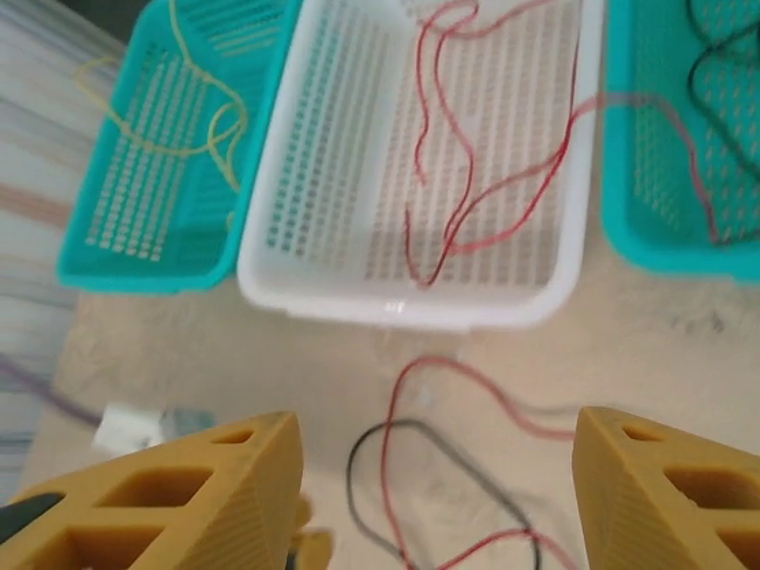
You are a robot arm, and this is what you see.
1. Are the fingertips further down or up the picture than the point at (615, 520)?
Up.
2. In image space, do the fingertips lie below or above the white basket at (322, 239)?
Below.
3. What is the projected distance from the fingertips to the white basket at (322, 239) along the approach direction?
347 mm.
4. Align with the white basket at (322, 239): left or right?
Left.
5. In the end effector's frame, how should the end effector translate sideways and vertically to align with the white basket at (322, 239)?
101 mm to the left; 137 mm down.
